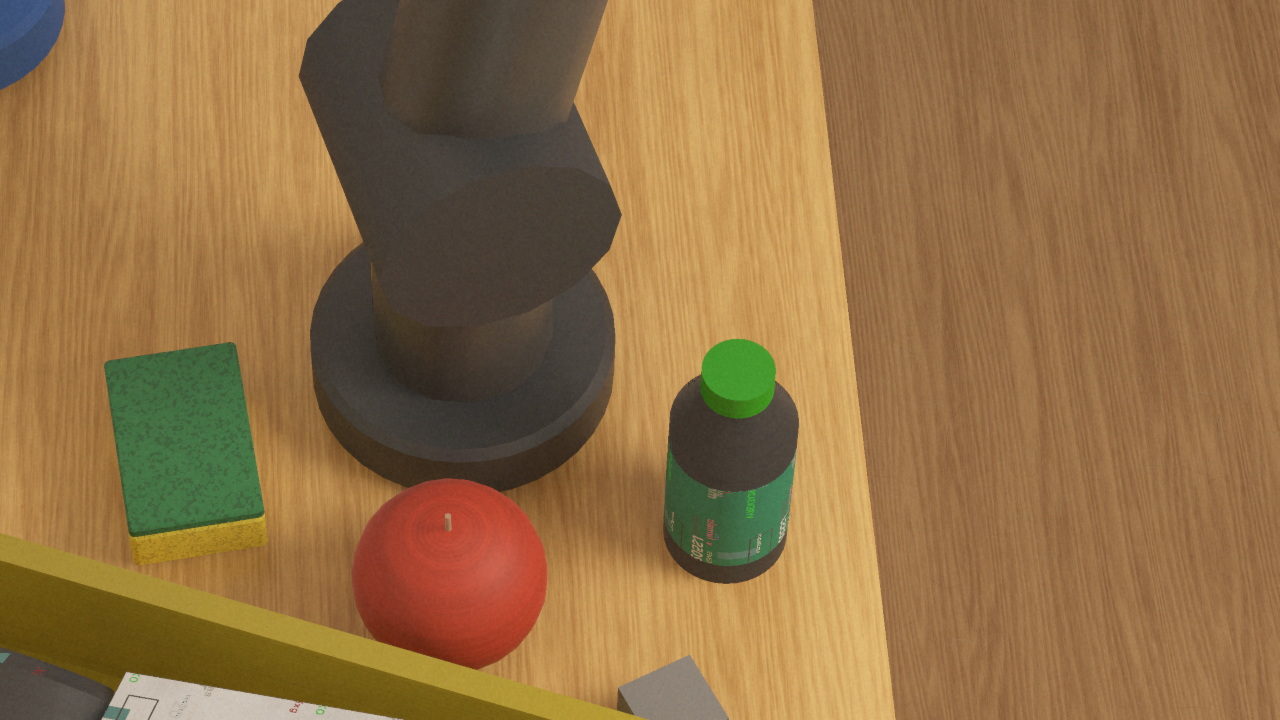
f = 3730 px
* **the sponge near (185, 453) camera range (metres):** 1.58
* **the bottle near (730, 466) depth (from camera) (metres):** 1.51
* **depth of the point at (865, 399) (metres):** 2.39
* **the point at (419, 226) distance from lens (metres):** 1.44
